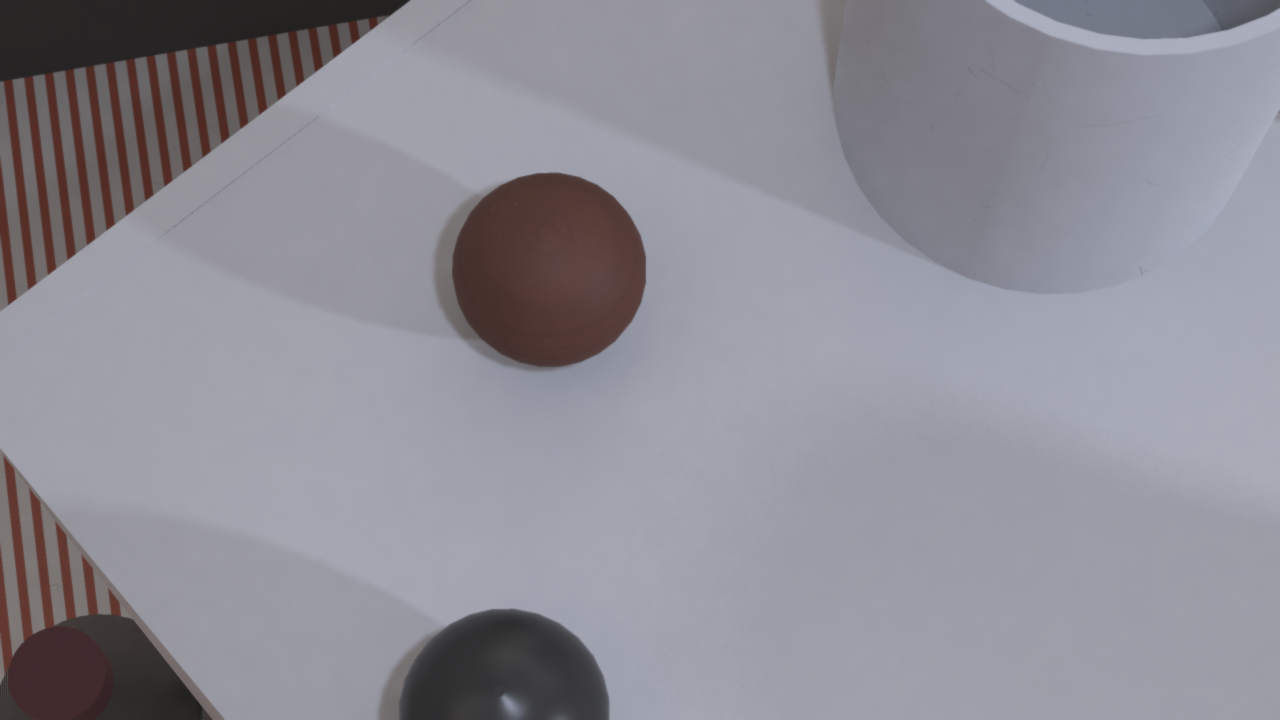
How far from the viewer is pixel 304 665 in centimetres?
49.5

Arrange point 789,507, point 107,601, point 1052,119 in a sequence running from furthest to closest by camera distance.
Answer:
point 107,601
point 789,507
point 1052,119

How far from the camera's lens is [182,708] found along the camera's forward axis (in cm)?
80.2

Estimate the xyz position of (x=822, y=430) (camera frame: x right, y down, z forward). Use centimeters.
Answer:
(3.8, 1.5, 51.2)

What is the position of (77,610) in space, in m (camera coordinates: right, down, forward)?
(-0.217, 0.097, 0.948)

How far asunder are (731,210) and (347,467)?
0.325 ft

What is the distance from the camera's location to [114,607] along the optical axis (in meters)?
0.948

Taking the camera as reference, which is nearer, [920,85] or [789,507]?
[920,85]

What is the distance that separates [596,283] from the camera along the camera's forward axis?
1.594 feet

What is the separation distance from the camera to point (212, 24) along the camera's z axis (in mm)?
1015

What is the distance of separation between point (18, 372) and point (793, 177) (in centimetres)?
17.0

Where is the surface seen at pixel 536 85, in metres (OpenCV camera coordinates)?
(-0.023, -0.060, 0.539)

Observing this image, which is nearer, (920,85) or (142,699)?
(920,85)

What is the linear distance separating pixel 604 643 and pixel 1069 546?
9.7cm

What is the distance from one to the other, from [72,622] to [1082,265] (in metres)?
0.426

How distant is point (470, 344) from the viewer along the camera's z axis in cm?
51.8

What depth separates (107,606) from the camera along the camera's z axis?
3.112 feet

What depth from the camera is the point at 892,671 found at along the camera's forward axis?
0.495 metres

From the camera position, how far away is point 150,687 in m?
0.790

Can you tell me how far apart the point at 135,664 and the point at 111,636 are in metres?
0.014

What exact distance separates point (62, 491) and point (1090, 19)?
24.4 cm

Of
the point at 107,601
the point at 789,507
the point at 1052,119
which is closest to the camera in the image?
the point at 1052,119

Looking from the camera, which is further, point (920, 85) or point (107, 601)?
point (107, 601)
